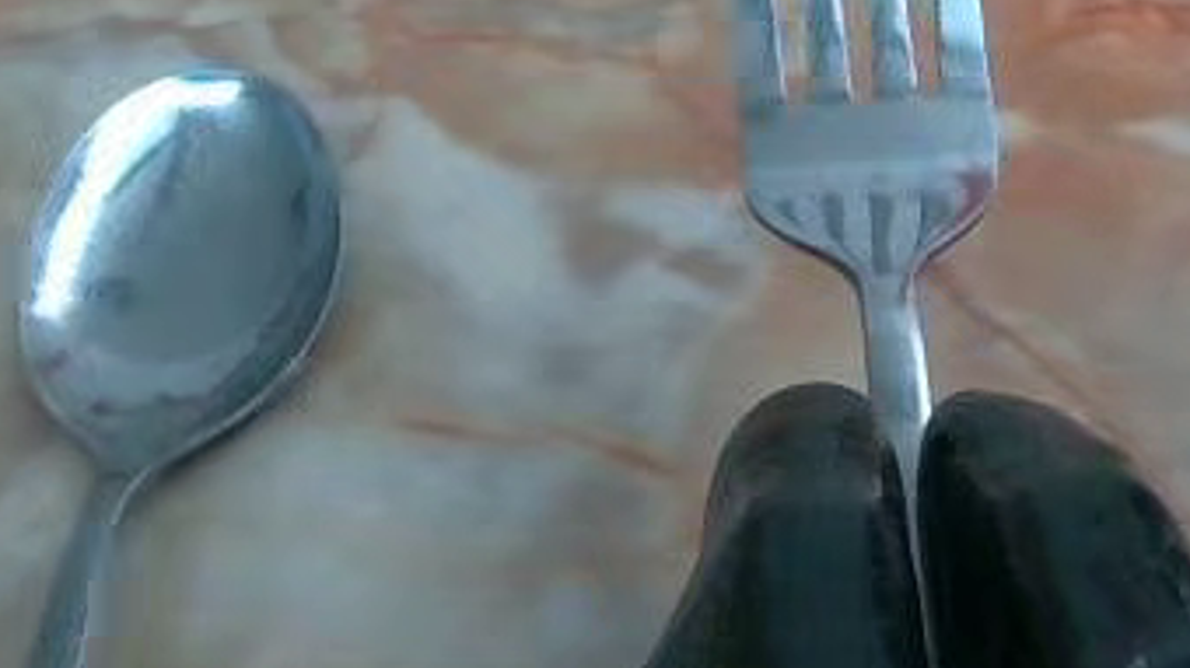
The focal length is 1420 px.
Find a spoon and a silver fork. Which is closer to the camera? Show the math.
Spoon: at (187, 225), depth ≈ 18.3 cm
Silver fork: at (873, 180), depth ≈ 12.8 cm
Compare the depths: 12.8 < 18.3
Closer: silver fork
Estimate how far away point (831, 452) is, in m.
0.085
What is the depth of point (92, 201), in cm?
18.3
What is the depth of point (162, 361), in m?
0.175
